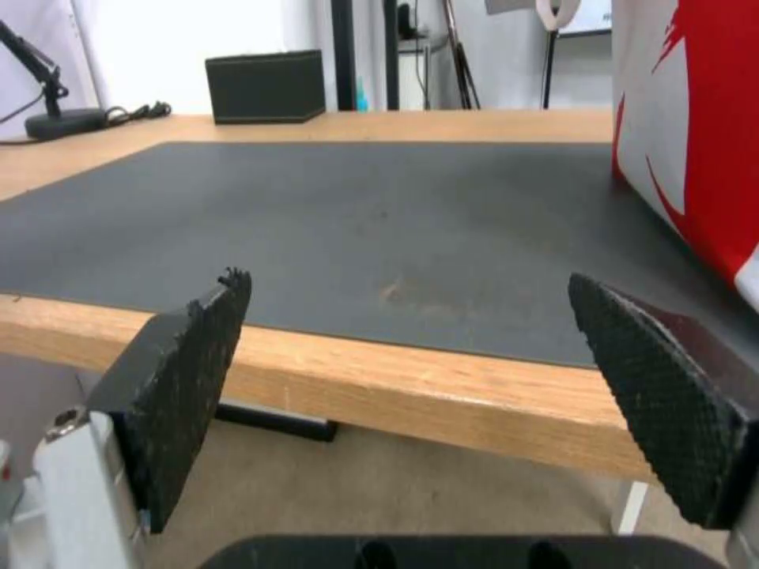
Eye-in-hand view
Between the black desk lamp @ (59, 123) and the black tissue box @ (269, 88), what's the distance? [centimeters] Around 44.4 centimeters.
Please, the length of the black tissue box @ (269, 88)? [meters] It measures roughly 0.222 meters.
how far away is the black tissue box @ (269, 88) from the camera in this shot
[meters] 0.735 meters, roughly.
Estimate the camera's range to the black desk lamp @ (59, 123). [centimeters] The depth is 78.0 centimeters.
